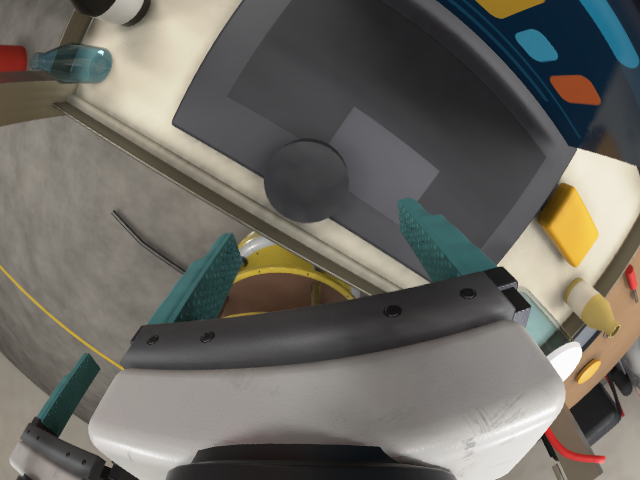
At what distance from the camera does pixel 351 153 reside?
287 millimetres

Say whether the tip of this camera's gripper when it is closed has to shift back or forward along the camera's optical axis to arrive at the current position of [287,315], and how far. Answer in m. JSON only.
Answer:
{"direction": "back", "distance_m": 0.111}

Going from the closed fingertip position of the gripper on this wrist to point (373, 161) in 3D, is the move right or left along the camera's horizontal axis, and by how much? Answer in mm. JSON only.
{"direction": "right", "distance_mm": 59}

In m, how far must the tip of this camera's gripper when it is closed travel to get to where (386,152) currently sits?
0.152

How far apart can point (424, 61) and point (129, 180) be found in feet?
4.507

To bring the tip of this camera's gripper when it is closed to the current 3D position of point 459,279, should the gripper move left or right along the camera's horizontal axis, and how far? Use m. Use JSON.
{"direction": "right", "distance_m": 0.041}

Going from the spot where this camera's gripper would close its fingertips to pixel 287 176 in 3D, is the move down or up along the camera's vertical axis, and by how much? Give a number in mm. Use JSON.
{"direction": "up", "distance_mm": 56}

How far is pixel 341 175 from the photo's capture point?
0.269 m

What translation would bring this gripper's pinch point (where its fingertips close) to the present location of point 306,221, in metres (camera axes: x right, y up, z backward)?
(-0.012, 0.014, -0.110)

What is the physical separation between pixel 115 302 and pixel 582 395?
250.2 cm

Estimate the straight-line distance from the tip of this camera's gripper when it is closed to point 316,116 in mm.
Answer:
149

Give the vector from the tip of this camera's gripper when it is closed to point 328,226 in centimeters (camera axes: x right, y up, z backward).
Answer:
(1.3, 1.1, -16.2)

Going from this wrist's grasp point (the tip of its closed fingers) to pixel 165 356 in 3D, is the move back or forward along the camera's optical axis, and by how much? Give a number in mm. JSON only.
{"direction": "back", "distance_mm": 120}

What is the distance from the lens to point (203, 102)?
263mm

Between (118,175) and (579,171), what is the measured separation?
1644 millimetres

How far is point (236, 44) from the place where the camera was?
0.238m

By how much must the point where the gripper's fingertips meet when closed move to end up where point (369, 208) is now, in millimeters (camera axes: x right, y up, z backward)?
(58, 30, -129)

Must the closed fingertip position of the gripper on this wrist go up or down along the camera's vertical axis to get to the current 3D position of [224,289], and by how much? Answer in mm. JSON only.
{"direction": "down", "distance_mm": 34}

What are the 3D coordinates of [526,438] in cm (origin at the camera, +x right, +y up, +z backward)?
(4.0, -3.8, -3.4)

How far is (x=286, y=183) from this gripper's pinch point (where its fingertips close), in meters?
0.102
